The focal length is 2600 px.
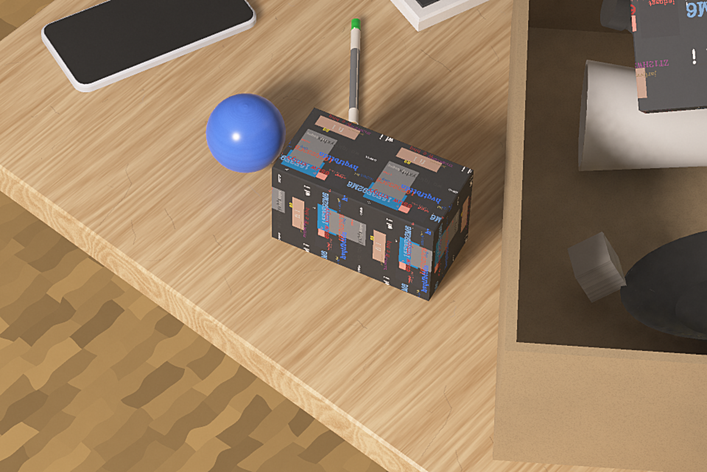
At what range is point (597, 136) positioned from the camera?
1.81m

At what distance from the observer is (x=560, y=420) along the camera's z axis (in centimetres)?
166.9

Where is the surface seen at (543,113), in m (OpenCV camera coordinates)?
(0.139, -0.089, 1.900)

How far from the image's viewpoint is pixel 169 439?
9.078 feet

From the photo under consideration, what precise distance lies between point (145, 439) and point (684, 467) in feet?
3.79

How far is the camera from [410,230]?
174.3 cm

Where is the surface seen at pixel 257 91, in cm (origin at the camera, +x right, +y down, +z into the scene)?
(-7.1, -10.6, 191.1)

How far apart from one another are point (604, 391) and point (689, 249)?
19.1 centimetres

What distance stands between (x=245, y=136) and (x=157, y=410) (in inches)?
39.89

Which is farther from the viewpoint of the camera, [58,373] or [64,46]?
[58,373]

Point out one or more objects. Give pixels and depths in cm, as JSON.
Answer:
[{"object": "ball", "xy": [245, 133], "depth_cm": 181.9}, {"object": "pen", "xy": [354, 71], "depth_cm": 191.7}]

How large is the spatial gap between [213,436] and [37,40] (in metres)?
0.91

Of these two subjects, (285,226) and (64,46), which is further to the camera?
(64,46)

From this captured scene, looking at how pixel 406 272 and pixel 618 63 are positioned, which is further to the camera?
pixel 618 63

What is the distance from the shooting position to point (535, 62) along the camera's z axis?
76.07 inches

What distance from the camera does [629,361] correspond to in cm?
161.6

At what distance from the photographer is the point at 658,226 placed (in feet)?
6.02

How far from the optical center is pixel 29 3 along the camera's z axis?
3.17 meters
